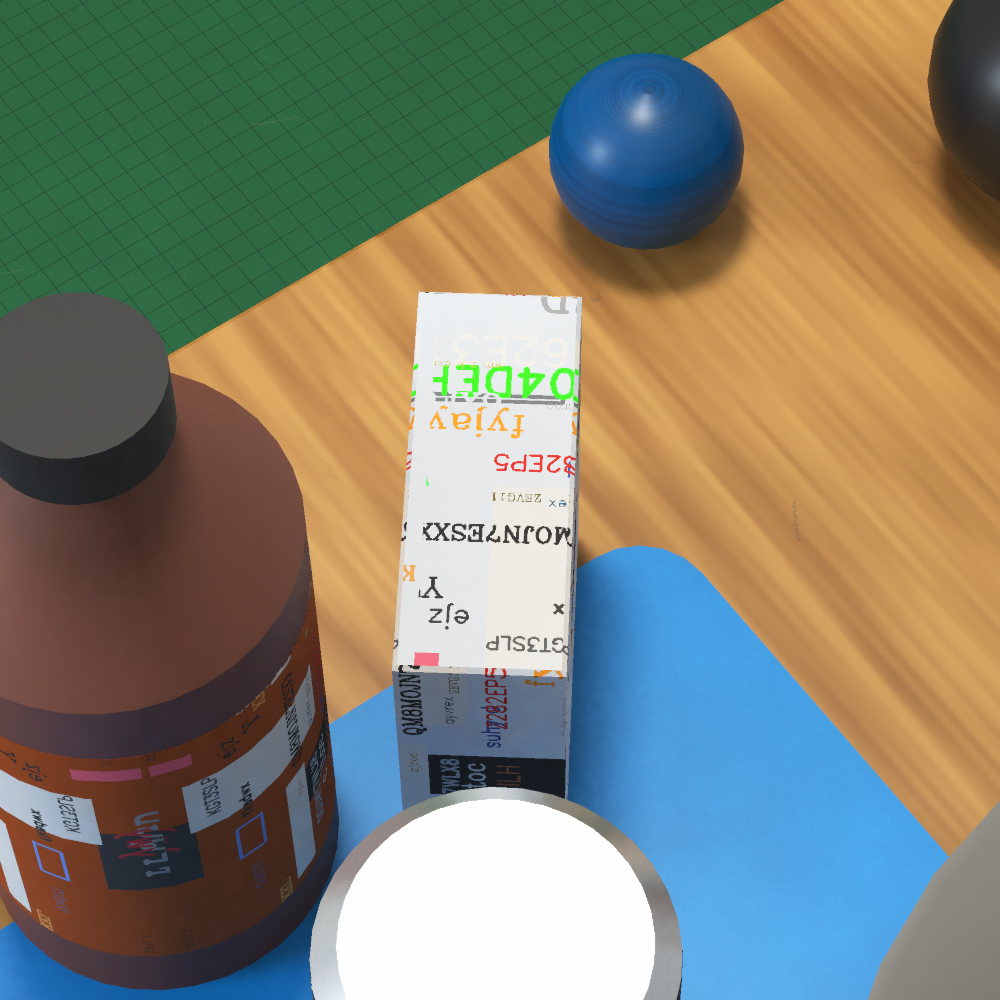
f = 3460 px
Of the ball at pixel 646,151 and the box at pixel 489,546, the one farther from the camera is the ball.
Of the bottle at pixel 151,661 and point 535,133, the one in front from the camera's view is the bottle at pixel 151,661.
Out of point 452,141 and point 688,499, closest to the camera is point 688,499.
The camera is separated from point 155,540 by 53.0 cm.
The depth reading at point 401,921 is 48.9 cm.
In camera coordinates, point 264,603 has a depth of 54.6 cm.
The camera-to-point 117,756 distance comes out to 55.2 cm.
